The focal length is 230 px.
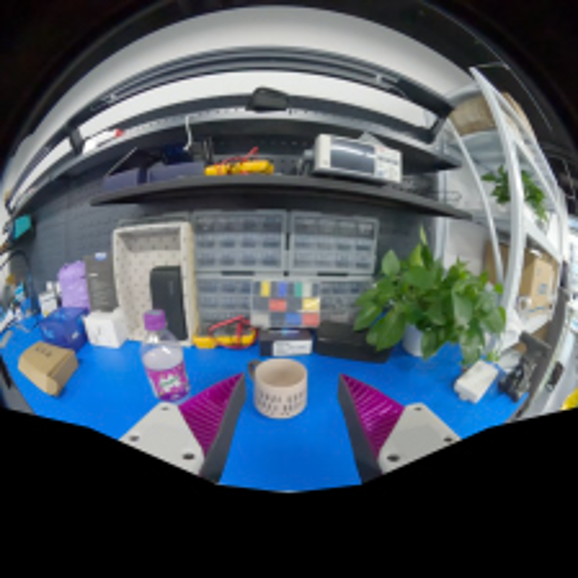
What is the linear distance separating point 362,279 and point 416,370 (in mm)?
330

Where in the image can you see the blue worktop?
[104, 388]

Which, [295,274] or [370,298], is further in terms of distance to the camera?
[295,274]

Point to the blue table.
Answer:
(104, 414)

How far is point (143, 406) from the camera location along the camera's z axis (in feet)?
1.115

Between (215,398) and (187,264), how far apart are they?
1.640 feet

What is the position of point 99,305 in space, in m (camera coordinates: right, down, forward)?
(-0.637, 0.059, 0.545)

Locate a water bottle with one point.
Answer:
(163, 365)

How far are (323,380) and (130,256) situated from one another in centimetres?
66.3

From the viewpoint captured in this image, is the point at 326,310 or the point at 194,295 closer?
the point at 194,295

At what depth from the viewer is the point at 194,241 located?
0.605 m

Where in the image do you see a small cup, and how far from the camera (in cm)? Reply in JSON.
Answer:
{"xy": [279, 390], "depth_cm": 34.2}

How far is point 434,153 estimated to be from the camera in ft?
1.781

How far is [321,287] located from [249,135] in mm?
567

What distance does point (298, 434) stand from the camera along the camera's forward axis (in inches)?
13.12

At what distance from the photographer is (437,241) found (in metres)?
0.834

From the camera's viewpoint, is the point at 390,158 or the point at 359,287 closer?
the point at 390,158

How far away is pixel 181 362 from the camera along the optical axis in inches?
10.17

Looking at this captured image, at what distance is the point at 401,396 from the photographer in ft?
1.378

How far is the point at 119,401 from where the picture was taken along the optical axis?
329 mm

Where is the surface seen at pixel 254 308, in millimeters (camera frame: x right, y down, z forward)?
(-99, 56, 621)
